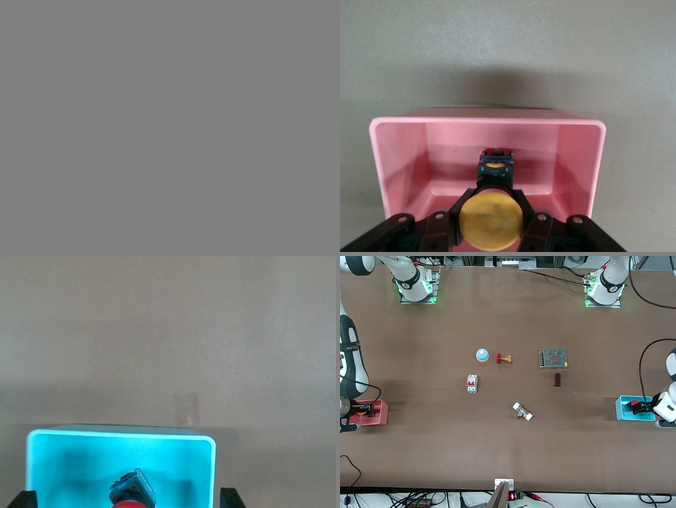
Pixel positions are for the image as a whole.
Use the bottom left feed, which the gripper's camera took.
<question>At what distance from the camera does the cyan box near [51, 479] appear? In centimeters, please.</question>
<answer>Somewhere near 27.9cm.</answer>
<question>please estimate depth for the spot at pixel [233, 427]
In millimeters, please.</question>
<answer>Its depth is about 310mm.</answer>
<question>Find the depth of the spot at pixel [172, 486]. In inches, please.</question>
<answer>Estimated at 12.3in.</answer>
